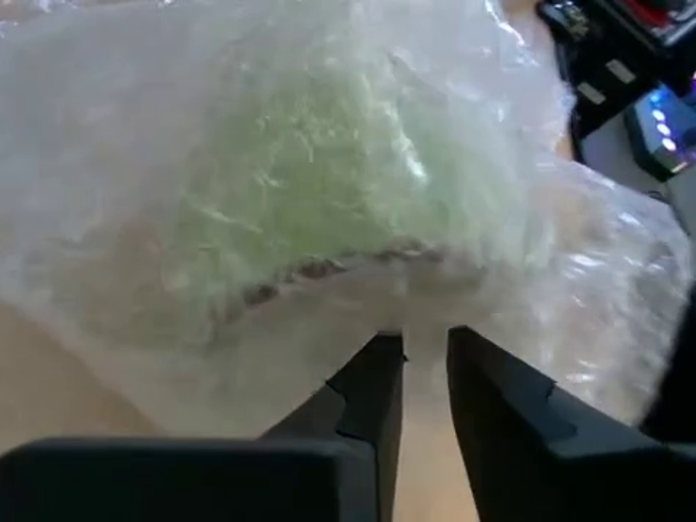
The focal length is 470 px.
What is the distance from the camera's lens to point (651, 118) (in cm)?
252.6

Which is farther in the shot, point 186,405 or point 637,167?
point 637,167

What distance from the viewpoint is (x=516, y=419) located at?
0.201 ft

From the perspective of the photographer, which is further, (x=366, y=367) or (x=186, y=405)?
(x=186, y=405)

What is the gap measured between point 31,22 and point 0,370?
0.425ft

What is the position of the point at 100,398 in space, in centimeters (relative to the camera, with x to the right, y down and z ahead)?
(-7.1, 3.9, 13.6)

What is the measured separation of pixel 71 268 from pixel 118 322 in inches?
0.85

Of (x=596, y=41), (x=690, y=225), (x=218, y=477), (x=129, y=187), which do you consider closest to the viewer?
(x=218, y=477)

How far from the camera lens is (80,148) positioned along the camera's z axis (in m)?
0.160

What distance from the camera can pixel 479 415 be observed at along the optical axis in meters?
0.075

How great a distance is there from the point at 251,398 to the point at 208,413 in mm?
14

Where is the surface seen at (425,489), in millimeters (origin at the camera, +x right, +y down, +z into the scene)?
(30, 88, 177)

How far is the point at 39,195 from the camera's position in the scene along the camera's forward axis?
14.9cm

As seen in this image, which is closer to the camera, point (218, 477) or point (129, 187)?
point (218, 477)

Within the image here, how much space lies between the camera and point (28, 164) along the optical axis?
151 mm

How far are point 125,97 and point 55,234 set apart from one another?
0.201ft

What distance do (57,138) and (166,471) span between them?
15.8 centimetres

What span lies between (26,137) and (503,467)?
170mm

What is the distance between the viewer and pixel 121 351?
141mm

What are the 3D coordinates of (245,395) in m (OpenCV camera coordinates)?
(-0.030, 0.040, 0.140)

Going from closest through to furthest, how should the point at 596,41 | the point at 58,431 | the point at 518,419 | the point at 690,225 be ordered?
the point at 518,419 < the point at 58,431 < the point at 596,41 < the point at 690,225

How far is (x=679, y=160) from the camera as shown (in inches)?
95.99

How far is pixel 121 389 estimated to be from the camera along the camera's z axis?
139mm
